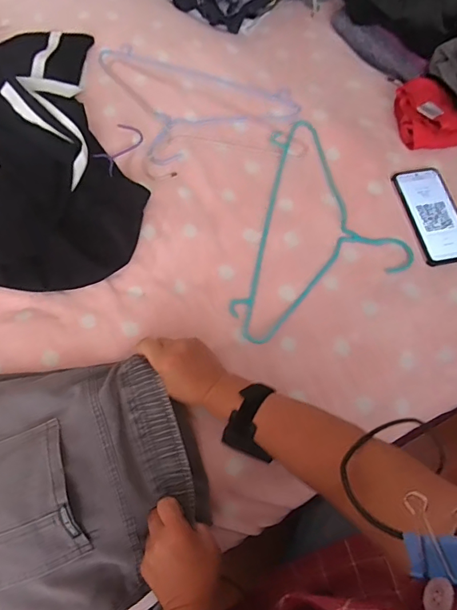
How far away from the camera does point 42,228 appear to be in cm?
65.0

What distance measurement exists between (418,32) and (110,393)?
761mm

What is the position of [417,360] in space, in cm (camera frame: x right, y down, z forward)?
(26.5, 8.6, 64.6)

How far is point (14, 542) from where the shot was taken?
436mm

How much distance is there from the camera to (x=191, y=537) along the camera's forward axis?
0.451m

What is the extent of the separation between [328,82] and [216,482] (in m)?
0.718

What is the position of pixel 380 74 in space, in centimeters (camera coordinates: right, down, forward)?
(26.6, -40.3, 88.0)

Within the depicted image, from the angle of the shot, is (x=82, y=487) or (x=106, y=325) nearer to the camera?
(x=82, y=487)

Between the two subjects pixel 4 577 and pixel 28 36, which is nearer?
pixel 4 577

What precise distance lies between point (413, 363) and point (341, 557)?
0.284 meters

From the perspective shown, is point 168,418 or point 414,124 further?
point 414,124

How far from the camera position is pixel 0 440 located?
475 millimetres

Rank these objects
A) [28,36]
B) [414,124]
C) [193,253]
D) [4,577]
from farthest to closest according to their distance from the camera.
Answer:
1. [28,36]
2. [414,124]
3. [193,253]
4. [4,577]

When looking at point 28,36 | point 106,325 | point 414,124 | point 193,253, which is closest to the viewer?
point 106,325

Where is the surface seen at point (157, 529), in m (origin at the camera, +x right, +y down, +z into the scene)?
(-0.078, 0.248, 0.450)

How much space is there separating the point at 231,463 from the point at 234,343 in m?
0.162

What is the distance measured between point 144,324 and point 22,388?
0.183m

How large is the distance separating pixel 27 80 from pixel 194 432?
2.165ft

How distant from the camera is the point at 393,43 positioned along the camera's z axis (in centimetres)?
85.1

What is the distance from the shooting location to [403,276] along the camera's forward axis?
2.221 feet

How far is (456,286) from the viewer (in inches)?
26.77

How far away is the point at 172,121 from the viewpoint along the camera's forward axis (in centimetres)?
81.4

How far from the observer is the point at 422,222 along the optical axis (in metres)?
0.718
